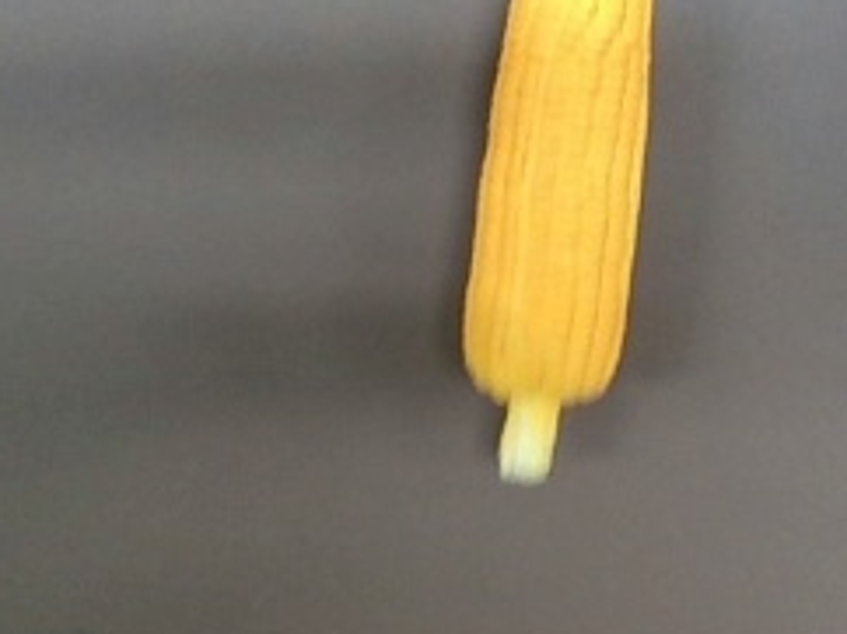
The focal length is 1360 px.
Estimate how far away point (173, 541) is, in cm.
46.5
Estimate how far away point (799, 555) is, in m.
0.459
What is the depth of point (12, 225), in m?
0.449
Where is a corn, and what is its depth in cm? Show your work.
Pixel: (565, 152)
Opposite edges: (489, 138), (642, 157)
Span in the image = sqrt((642 - 489)**2 + (157 - 138)**2) = 154 px
True span ~ 4.6 cm
Depth = focal length * true span / span in the image = 1360 * 4.6 / 154 = 40.6 cm
